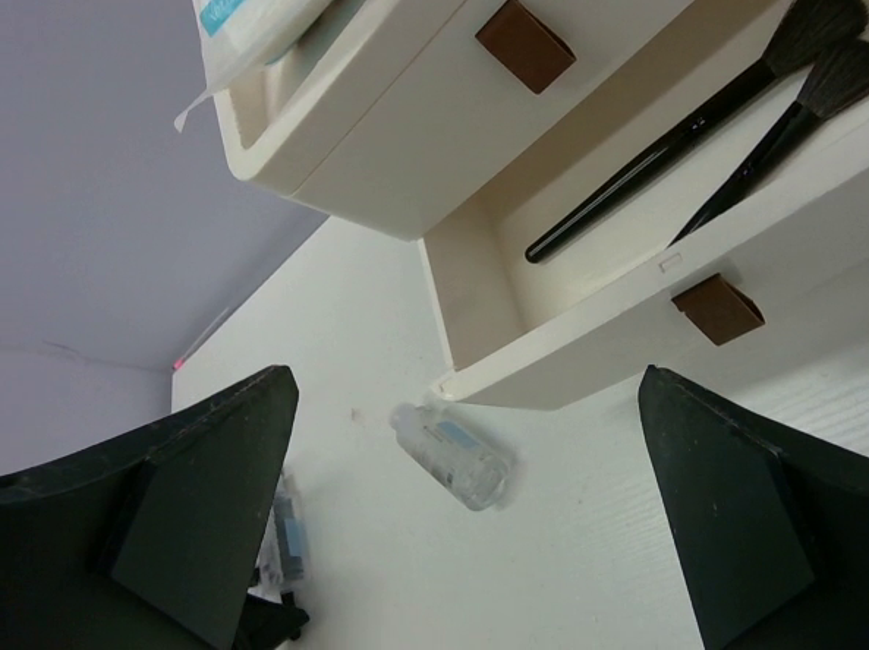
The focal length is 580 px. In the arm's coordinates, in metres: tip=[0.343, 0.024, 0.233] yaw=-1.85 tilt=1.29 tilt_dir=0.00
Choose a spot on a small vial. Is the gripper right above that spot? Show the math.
Small vial: pixel (450, 453)
Going straight down, the gripper lands at: (773, 434)
Error right in the picture ≈ -0.210 m
Error up in the picture ≈ -0.002 m
Picture right, in the arm's axes = (cos(yaw), sin(yaw)) = (cos(-1.85), sin(-1.85)) = (-0.276, -0.961)
Picture up, in the arm's axes = (-sin(yaw), cos(yaw)) = (0.961, -0.276)
Move = error right × picture right + error up × picture up = -0.210 × (-0.276, -0.961) + (-0.002) × (0.961, -0.276) = (0.056, 0.202) m
Target = tip + move = (0.343, 0.024) + (0.056, 0.202) = (0.399, 0.226) m
Distance to move = √(0.056² + 0.202²) = 0.210 m
Lined up (within 0.02 m)? 0.210 ≥ 0.02, so no
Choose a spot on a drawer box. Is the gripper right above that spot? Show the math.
Drawer box: pixel (538, 335)
Going straight down, the gripper lands at: (773, 434)
Error right in the picture ≈ -0.040 m
Error up in the picture ≈ 0.034 m
Picture right, in the arm's axes = (cos(yaw), sin(yaw)) = (cos(-1.85), sin(-1.85)) = (-0.276, -0.961)
Picture up, in the arm's axes = (-sin(yaw), cos(yaw)) = (0.961, -0.276)
Move = error right × picture right + error up × picture up = -0.040 × (-0.276, -0.961) + 0.034 × (0.961, -0.276) = (0.044, 0.029) m
Target = tip + move = (0.343, 0.024) + (0.044, 0.029) = (0.387, 0.053) m
Distance to move = √(0.044² + 0.029²) = 0.053 m
Lined up (within 0.02 m)? 0.053 ≥ 0.02, so no
